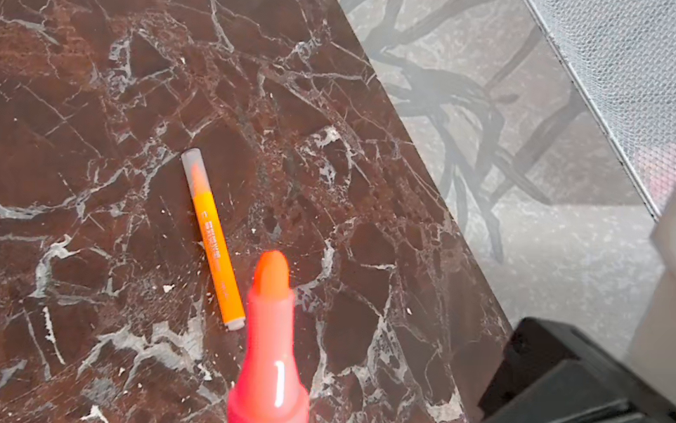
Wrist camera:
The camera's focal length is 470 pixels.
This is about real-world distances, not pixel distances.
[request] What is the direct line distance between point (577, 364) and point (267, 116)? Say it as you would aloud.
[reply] thirty-six centimetres
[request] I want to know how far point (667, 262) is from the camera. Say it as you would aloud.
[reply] fifteen centimetres
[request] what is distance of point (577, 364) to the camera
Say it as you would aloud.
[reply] seventeen centimetres
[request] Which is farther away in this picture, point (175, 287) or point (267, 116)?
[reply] point (267, 116)
